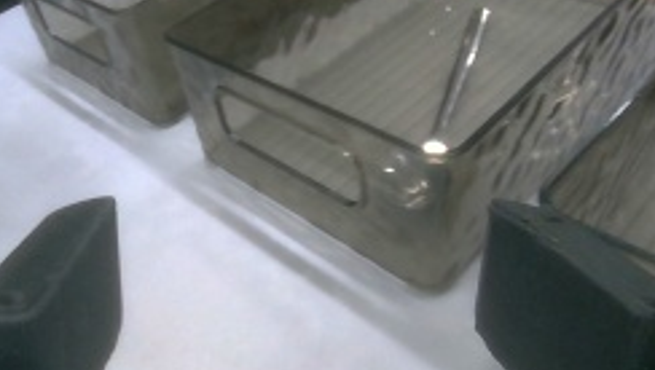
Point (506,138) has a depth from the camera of 21.2 cm.
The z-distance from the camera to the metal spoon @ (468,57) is 35.8 cm.
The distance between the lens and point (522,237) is 8.9 cm.
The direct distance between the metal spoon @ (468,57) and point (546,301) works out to 29.3 cm.
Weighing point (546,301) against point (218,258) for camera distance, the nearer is point (546,301).
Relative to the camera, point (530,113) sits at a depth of 22.0 cm.
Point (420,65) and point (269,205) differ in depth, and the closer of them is point (269,205).
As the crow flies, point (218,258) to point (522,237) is 19.3 cm.
